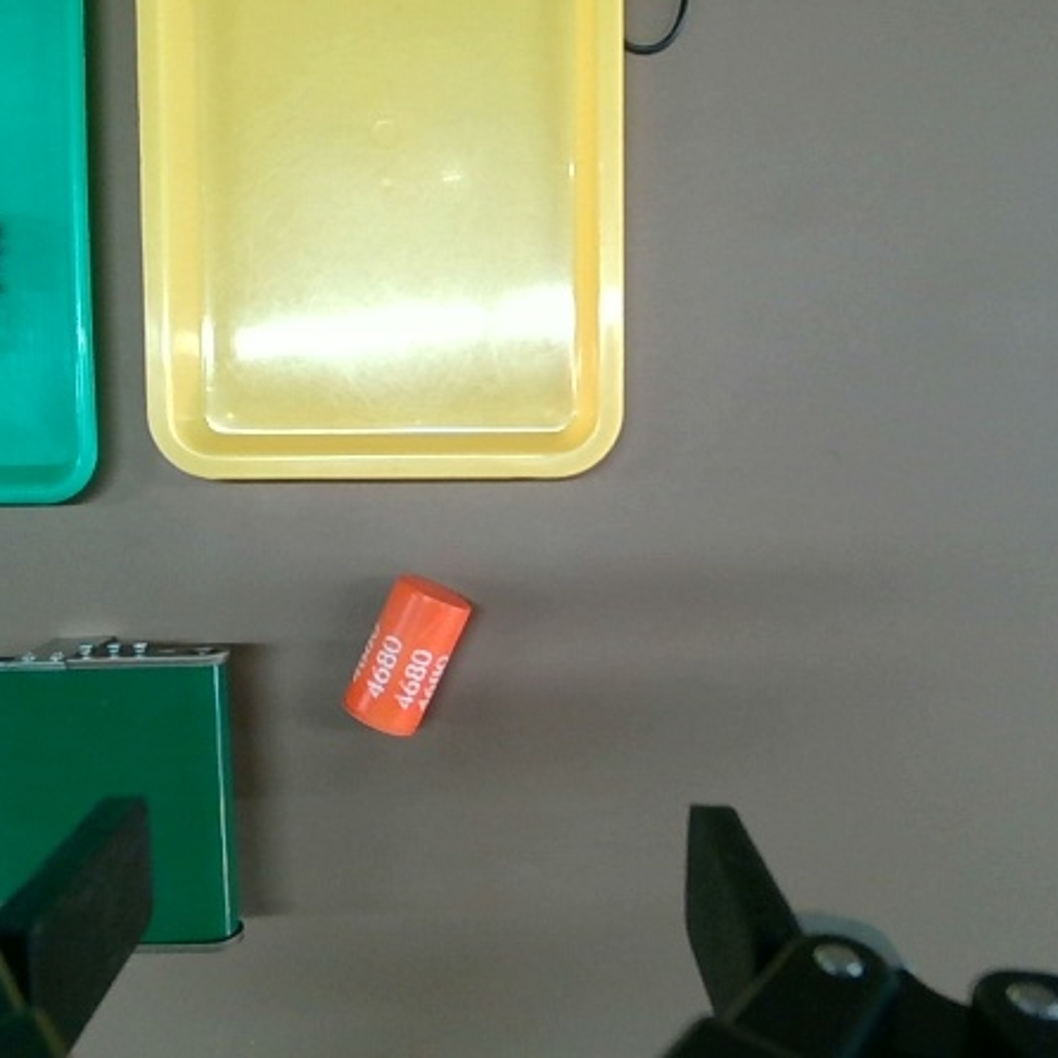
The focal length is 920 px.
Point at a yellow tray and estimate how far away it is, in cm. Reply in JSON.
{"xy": [383, 98], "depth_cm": 52.3}
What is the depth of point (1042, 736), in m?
0.544
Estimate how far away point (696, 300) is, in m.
0.530
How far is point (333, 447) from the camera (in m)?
0.530
